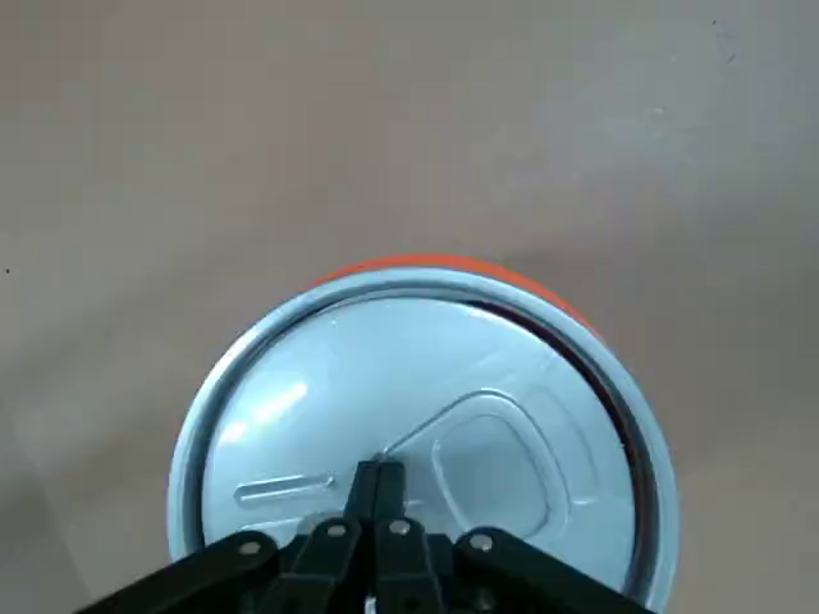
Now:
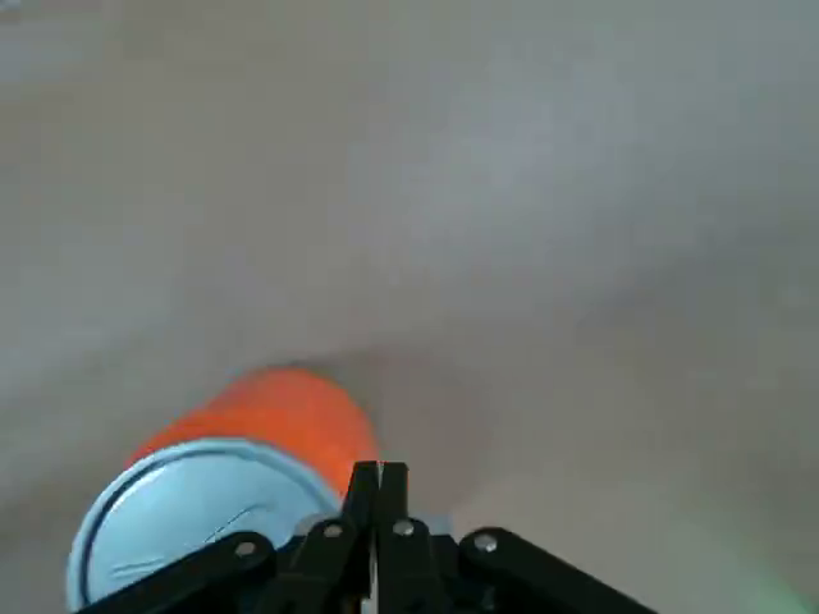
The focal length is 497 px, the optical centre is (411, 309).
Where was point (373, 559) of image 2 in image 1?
on the gripper
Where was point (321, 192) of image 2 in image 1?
[498, 26]
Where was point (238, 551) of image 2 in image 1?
on the gripper
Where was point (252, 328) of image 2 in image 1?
[405, 213]
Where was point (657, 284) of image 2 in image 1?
out of view
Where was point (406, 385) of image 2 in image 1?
[621, 291]
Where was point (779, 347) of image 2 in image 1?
out of view
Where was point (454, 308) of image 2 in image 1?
[691, 179]
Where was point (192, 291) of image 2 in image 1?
[327, 166]
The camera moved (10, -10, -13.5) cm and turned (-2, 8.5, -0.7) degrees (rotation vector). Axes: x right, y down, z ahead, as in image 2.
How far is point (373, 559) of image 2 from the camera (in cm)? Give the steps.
In image 1: it moves with the camera, so can't triangulate
Estimated depth: about 12.0 cm
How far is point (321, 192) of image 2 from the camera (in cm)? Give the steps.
In image 1: (498, 26)
Lens distortion: small
Corrected for the turn = (498, 26) rotated by (2, -8.5, 0.7) degrees = (428, 8)
Disparity in y = 8 - 192 = -184 px
Pixels from centre = 8 - 309 = -301 px
Depth = (focal length * move down - pixels from centre * move ahead) / disparity = (497 * (-10) - (-301) * (-13.5)) / (-184) = (-4970 - 4063.5) / (-184) = -9033.5 / (-184) = 49.1 cm
